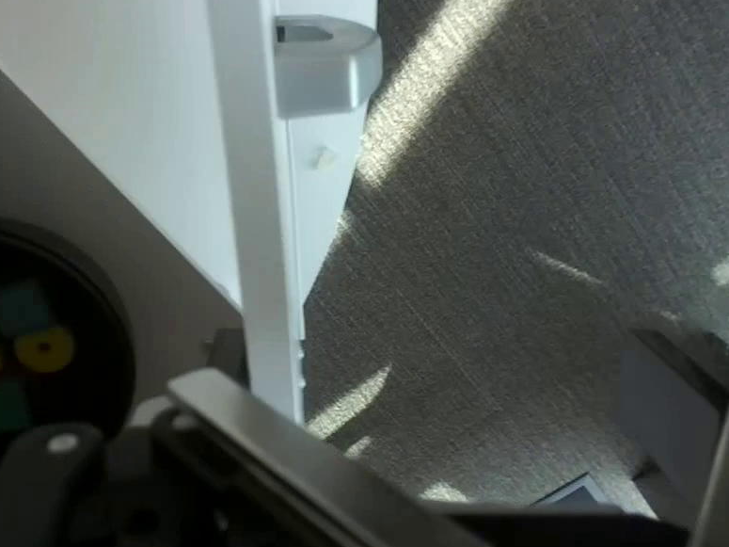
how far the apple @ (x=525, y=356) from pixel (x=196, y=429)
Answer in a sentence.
I'd need a view that shows the apple, and this one doesn't.

depth check: the dark round pan vs pixel (x=601, y=308), which is farther
Answer in a sentence.
Of the dark round pan and pixel (x=601, y=308), the one farther from the camera is pixel (x=601, y=308).

